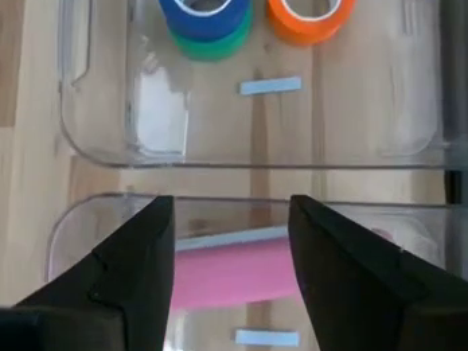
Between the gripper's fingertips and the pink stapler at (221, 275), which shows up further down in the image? In the image, the pink stapler at (221, 275) appears further down.
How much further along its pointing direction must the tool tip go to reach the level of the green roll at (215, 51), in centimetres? 22.1 centimetres ahead.
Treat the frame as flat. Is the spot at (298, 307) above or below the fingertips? The spot at (298, 307) appears below the fingertips in the frame.
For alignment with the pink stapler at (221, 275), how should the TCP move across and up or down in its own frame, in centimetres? To line the gripper up with the pink stapler at (221, 275) in its own frame, it should move 0.3 centimetres right and 10.2 centimetres down.
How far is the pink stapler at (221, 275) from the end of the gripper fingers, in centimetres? The fingertips are 14.8 centimetres from the pink stapler at (221, 275).
